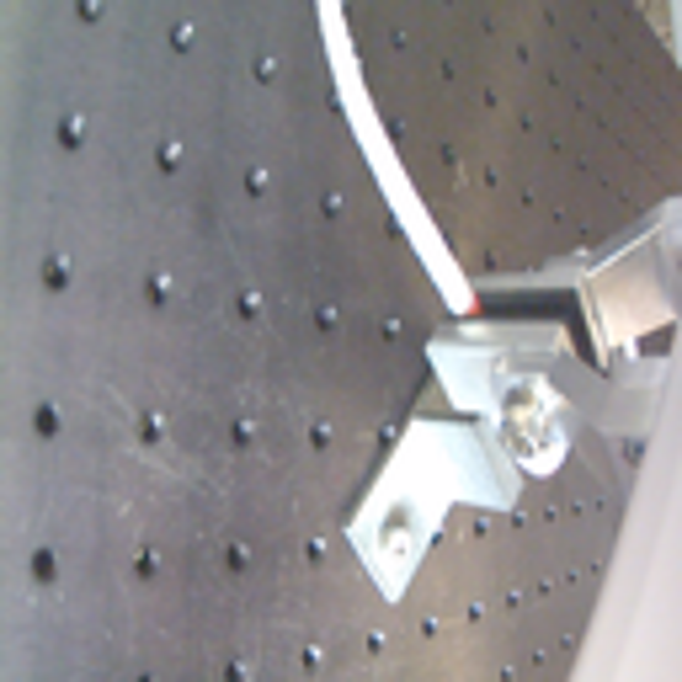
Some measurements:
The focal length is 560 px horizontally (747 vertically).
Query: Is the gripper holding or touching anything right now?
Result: I can't see the gripper clearly enough in this view to tell whether it's holding or touching anything.
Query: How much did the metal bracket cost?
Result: I can't tell the bracket's price from a photo.
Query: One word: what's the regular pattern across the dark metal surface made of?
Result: Holes
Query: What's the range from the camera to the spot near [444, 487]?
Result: 17.8 cm
